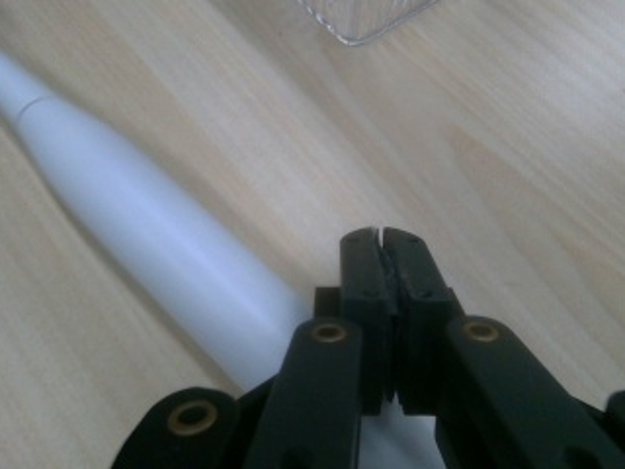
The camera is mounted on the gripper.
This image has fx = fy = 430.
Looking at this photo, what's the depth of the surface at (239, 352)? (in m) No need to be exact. 0.09 metres.
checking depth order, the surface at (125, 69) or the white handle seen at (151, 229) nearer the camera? The white handle seen at (151, 229).
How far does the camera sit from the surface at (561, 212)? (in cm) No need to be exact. 13 centimetres.
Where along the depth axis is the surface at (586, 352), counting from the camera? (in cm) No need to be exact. 12 centimetres.
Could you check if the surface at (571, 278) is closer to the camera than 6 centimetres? Nope.
